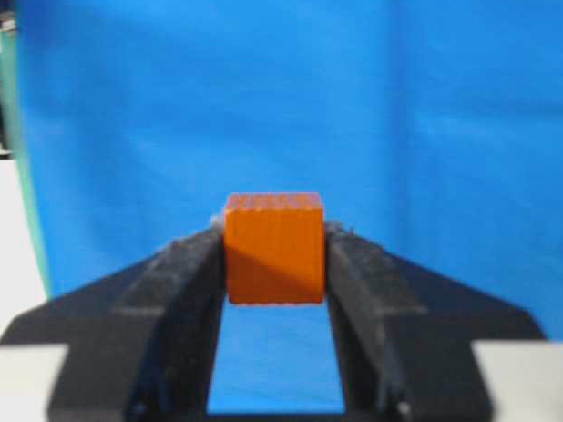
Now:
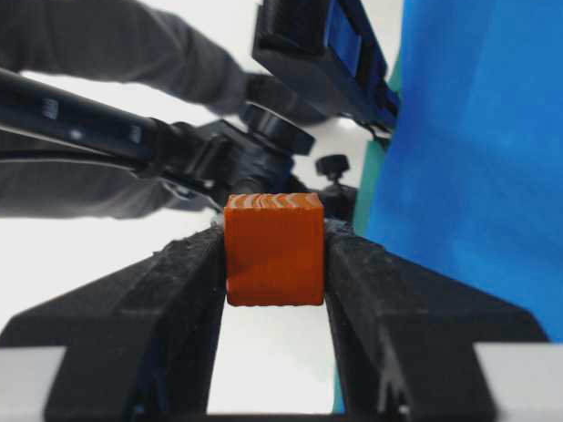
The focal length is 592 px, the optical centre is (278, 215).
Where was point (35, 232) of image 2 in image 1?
out of view
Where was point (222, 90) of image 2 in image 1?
out of view
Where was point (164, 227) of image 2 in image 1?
out of view
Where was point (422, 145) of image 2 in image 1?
[72, 26]
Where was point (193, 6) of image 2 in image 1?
out of view
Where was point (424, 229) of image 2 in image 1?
[98, 122]
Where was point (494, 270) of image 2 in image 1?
[178, 153]
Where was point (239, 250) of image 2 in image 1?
moved
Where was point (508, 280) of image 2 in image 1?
[194, 161]
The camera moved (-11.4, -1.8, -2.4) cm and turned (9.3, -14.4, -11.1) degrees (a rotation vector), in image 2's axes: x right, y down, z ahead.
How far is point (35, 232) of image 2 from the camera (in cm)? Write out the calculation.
Match in image 1: out of view, so can't triangulate
Estimated depth ≈ 139.8 cm
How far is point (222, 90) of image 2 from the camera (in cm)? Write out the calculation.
Match in image 1: out of view, so can't triangulate
Estimated depth ≈ 129.7 cm
